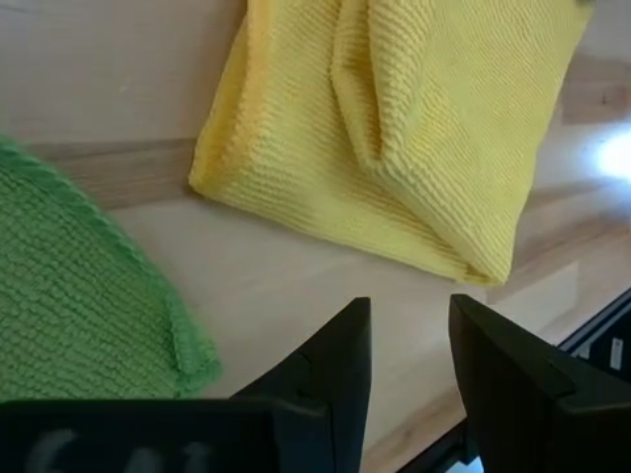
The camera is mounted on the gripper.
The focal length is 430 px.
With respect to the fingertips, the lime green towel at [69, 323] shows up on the left side of the frame.
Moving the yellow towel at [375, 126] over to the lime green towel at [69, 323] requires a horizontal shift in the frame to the left.
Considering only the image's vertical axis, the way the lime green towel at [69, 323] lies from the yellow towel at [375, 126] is down.
